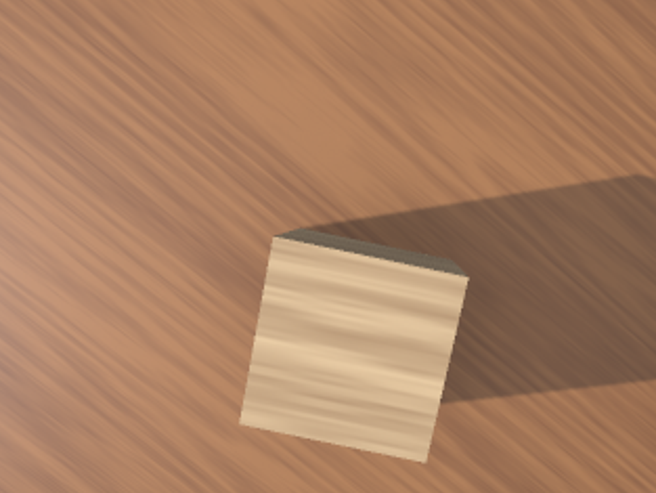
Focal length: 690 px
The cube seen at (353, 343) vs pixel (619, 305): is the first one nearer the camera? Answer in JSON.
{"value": true}

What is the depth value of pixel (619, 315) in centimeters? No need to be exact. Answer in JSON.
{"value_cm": 23}

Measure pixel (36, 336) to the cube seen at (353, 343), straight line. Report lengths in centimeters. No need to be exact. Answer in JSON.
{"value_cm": 13}

